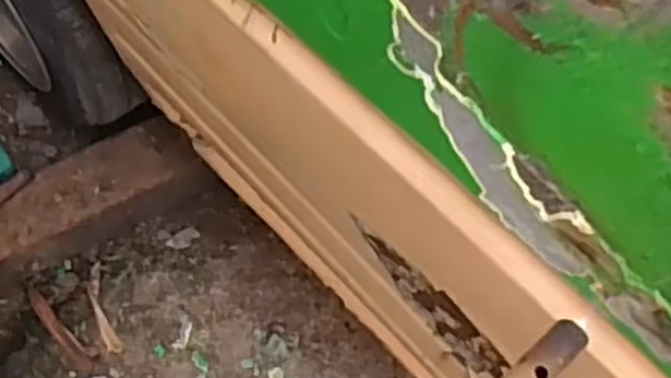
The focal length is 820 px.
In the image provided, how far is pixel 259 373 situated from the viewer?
3.458ft

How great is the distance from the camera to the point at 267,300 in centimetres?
110.2

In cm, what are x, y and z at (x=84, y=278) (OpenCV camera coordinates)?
(-33.8, 12.1, 107.1)

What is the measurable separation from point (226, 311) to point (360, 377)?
0.616 ft

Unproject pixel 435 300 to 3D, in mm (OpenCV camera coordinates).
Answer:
(63, 75, 580)

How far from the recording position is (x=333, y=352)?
1083mm

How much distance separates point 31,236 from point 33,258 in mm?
30

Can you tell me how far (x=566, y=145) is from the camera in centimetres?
37.4

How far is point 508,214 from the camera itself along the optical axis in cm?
44.1

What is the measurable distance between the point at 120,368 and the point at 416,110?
2.375ft

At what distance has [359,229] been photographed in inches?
23.47

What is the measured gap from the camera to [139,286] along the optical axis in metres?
1.072

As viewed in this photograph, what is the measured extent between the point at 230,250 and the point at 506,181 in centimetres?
74.4

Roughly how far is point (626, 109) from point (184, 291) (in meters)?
0.825

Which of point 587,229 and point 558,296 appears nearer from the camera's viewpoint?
point 587,229

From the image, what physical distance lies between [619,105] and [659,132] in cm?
1.7

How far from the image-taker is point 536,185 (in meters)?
0.412

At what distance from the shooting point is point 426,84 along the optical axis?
1.349ft

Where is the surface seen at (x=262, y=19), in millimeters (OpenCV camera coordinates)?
(-45, -103, 499)
